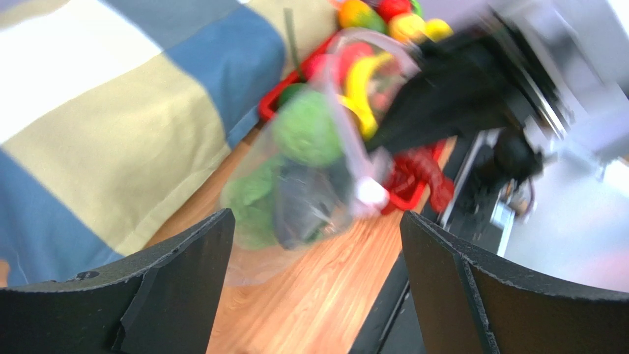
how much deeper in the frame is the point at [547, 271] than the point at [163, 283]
500 millimetres

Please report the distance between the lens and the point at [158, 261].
86 millimetres

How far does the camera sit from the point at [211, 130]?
421 millimetres

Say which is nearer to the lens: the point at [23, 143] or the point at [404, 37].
the point at [23, 143]

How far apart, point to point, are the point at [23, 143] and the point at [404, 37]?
556 millimetres

